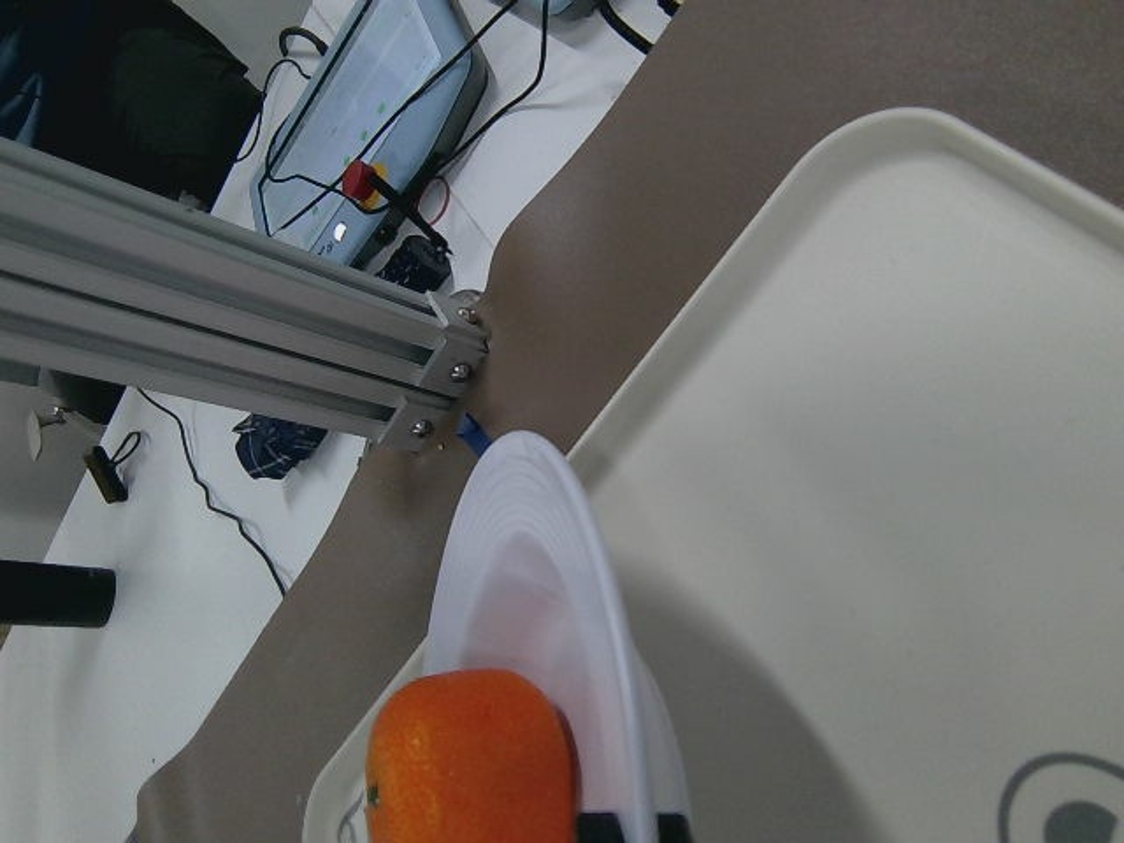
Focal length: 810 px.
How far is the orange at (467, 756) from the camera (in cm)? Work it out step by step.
Real span ≈ 4.8 cm
Edge pixels: (367, 756), (575, 756)
Span in pixels = 575 − 367 = 208 px
Depth = focal length × real span ÷ span in pixels = 810 × 4.8 ÷ 208 = 18.7 cm
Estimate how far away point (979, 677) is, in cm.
19.2
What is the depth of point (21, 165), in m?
0.248
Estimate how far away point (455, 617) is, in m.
0.262
